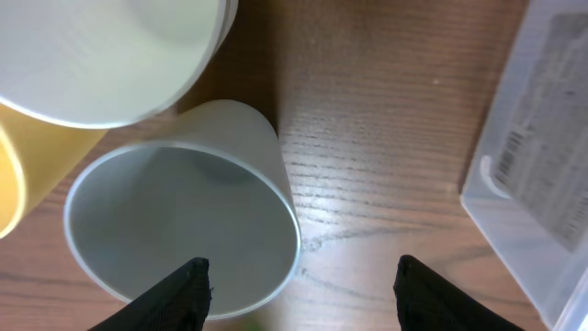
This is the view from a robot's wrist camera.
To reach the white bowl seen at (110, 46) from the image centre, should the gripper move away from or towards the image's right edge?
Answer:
Away from.
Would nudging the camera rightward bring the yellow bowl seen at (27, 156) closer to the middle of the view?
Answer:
No.
